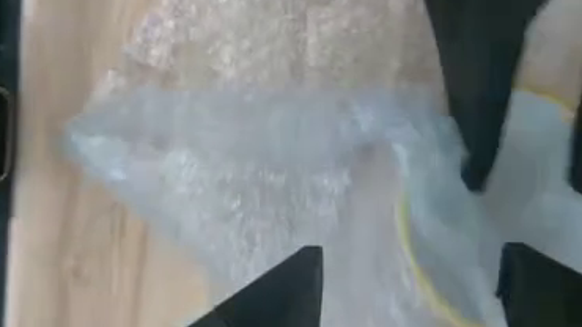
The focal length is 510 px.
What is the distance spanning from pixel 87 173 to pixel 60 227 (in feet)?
0.101

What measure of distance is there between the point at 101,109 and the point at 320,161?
0.118 metres

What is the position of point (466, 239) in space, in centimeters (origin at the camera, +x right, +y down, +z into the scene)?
(9.7, 4.2, 27.1)

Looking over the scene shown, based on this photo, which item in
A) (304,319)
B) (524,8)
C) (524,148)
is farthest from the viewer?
(524,148)

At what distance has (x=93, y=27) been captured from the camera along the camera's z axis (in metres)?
0.287

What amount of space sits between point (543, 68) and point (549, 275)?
22.8cm

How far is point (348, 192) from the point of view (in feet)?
0.912

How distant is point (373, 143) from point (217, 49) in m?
0.099

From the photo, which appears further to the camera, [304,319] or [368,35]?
[368,35]

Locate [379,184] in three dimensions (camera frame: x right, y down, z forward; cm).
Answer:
(4.9, 1.2, 27.7)

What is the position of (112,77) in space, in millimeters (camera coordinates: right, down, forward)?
(-93, -45, 286)

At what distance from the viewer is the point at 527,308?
0.086 m

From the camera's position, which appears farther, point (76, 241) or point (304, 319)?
point (76, 241)

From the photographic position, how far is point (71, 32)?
0.287m

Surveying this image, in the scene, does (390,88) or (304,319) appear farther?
(390,88)

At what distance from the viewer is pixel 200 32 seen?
286mm

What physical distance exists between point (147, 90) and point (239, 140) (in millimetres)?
56

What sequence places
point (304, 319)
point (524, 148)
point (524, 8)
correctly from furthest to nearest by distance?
point (524, 148)
point (524, 8)
point (304, 319)

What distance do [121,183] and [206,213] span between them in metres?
0.047

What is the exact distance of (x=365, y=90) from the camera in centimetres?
28.1

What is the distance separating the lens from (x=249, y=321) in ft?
0.231

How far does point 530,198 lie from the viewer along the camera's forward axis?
0.891 ft

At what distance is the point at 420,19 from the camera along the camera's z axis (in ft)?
0.927
